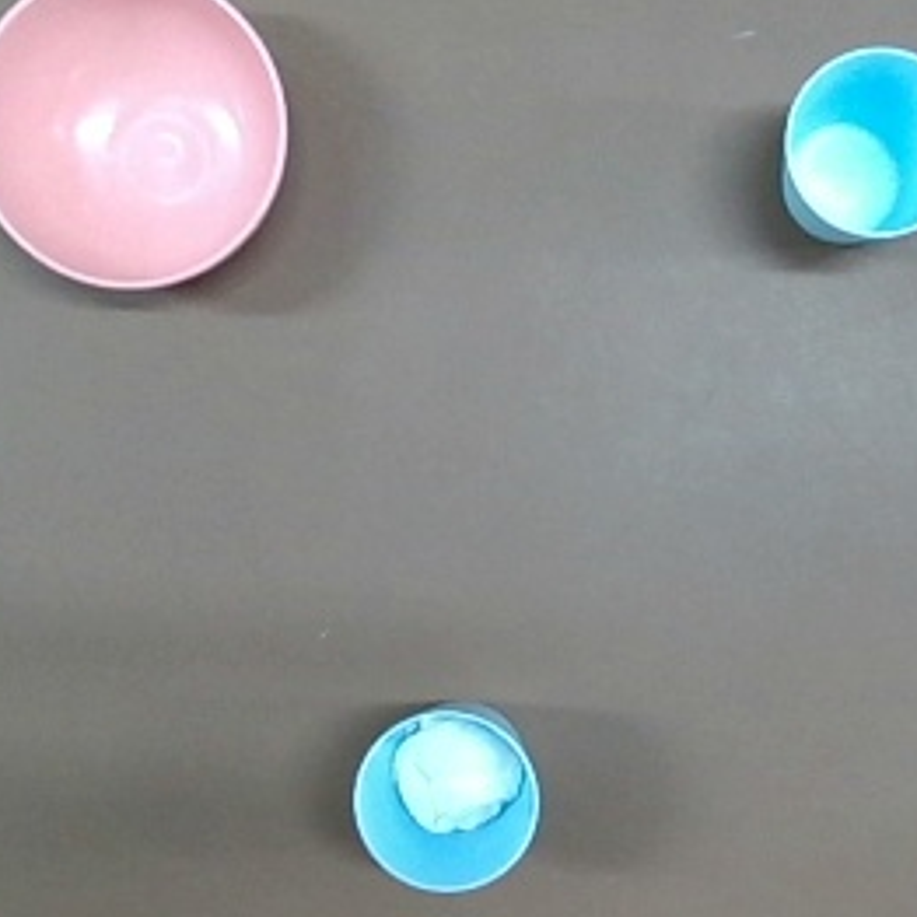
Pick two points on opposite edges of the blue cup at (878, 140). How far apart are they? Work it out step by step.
Physical span ≈ 8.5 cm
Edge pixels: (878, 47), (878, 239)
Apparent span = 239 − 47 = 192 px
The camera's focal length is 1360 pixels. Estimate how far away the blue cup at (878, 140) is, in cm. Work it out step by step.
Distance = focal length × physical span / apparent span = 1360 × 8.5 / 192 = 60.2 cm
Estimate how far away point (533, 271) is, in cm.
62.8
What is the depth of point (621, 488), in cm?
63.7
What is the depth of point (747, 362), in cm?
63.3
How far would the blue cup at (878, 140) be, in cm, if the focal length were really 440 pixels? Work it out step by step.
Distance = focal length × physical span / apparent span = 440 × 8.5 / 192 = 19.5 cm
